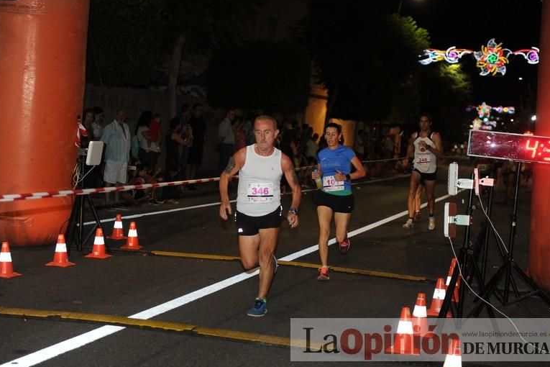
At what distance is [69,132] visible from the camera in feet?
36.1

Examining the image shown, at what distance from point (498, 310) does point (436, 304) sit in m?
0.64

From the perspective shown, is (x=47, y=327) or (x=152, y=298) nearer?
(x=47, y=327)

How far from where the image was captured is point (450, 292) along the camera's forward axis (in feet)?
20.7

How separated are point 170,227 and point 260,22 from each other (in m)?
25.0

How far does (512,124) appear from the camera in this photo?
140 ft

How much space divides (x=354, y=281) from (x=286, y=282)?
0.82 metres

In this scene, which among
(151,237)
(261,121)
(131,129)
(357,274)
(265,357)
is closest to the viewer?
(265,357)

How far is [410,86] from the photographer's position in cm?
5085

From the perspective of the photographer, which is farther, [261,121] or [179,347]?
[261,121]

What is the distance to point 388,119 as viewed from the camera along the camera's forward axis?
156 ft

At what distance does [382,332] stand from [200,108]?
14.3 metres

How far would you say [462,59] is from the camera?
6902 centimetres

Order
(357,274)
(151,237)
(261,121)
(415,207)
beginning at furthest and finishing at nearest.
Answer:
(415,207)
(151,237)
(357,274)
(261,121)

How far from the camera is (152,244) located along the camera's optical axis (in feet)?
36.8

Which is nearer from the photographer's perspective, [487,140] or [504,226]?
[487,140]

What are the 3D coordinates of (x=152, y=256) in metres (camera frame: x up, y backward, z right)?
(-0.95, -10.15, -1.61)

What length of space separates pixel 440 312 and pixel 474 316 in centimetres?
62

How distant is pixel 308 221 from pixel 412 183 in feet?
6.82

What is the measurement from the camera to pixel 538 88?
29.9ft

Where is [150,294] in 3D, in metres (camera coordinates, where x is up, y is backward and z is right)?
(-1.12, -7.84, -1.26)

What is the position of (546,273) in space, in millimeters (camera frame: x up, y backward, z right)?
(-1007, -8662, 3032)

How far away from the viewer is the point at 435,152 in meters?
13.9
